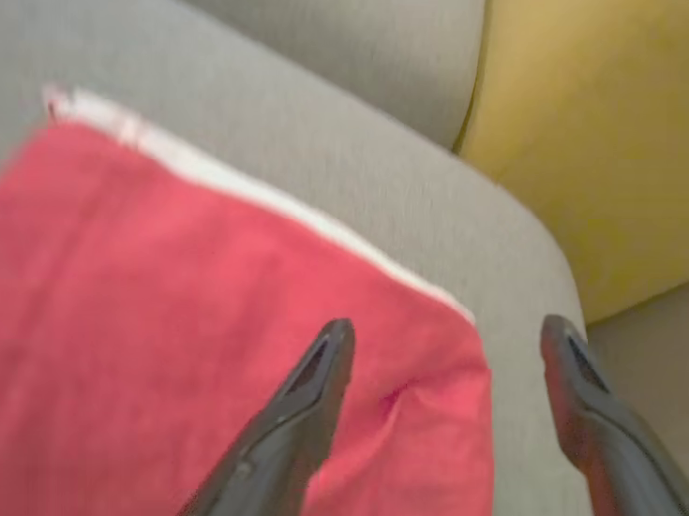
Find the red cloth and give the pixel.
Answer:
(165, 341)

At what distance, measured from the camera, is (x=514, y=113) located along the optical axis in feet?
1.410

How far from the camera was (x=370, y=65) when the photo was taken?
0.426m

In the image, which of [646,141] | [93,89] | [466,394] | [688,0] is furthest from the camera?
[646,141]

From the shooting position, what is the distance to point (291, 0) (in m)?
0.407

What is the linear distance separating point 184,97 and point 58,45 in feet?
0.191

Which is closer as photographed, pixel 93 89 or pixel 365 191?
pixel 93 89

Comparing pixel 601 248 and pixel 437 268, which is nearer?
pixel 437 268

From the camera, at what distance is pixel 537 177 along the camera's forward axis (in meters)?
0.411

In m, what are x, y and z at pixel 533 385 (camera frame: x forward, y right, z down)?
(0.259, 0.113, 0.077)

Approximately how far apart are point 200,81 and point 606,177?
0.321m

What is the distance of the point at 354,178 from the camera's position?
0.950ft

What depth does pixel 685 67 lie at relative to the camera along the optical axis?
29.6 cm

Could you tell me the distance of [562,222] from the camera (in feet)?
1.392

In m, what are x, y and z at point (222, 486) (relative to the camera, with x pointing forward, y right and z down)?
(0.068, -0.017, 0.033)

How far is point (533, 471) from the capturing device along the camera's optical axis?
8.86 inches

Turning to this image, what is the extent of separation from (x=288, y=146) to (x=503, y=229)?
6.22 inches

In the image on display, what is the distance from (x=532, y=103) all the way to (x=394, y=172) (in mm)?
191
